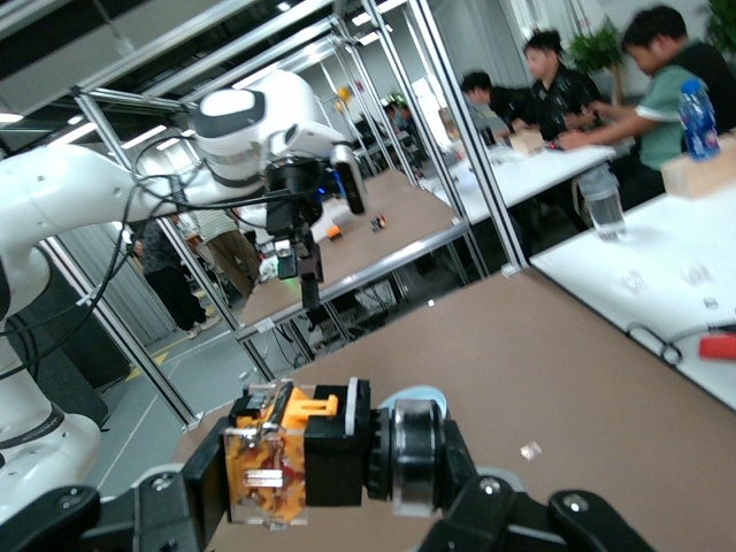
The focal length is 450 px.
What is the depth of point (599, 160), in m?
2.010
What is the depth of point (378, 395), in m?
1.112
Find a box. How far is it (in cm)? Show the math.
Location: (527, 143)
Edge pixels: (510, 142), (544, 142)
Size in the image = 544 − 510 = 34 px
Real size ≈ 21.3 cm
Depth = focal length × real size ÷ size in the image = 450 × 21.3 ÷ 34 = 281.9 cm
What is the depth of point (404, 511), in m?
0.136
